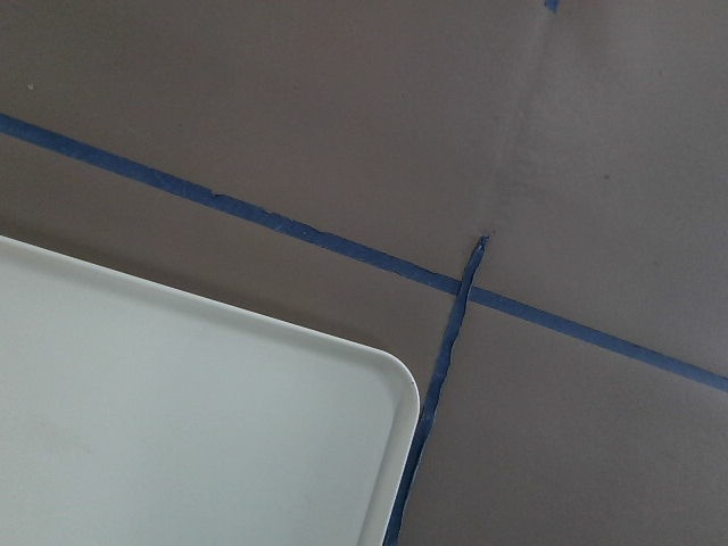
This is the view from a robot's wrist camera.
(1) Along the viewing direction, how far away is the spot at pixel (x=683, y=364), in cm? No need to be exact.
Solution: Maybe 38 cm.
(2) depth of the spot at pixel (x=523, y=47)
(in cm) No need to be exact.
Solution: It's 36 cm away.
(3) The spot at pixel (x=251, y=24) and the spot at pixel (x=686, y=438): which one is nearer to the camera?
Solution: The spot at pixel (x=251, y=24), I think.
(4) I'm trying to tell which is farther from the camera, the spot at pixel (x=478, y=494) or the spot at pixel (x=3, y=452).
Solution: Looks like the spot at pixel (x=478, y=494).
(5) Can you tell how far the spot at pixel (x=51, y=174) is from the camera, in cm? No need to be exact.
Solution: 29 cm.
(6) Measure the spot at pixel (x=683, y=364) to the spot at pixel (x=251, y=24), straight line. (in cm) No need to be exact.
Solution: They're about 37 cm apart.
